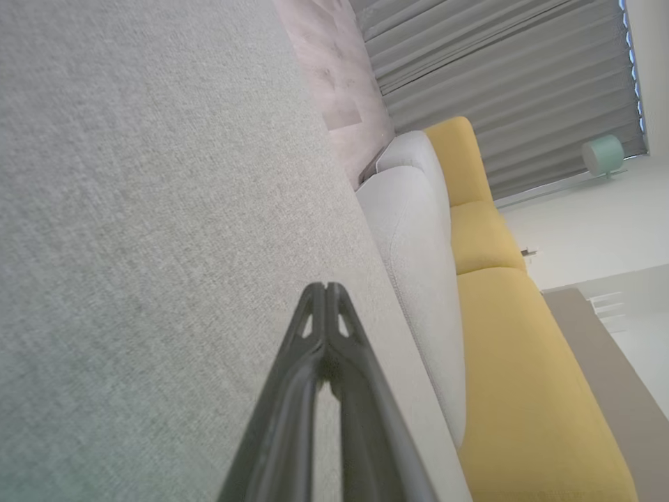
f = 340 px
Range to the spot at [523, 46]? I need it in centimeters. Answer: Roughly 304.9 centimeters
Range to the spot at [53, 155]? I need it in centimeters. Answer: Roughly 11.1 centimeters
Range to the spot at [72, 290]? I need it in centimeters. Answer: Roughly 10.6 centimeters
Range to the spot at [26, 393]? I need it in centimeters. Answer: Roughly 8.9 centimeters
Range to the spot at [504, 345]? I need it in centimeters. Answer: Roughly 114.5 centimeters
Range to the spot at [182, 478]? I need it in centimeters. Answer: Roughly 12.0 centimeters
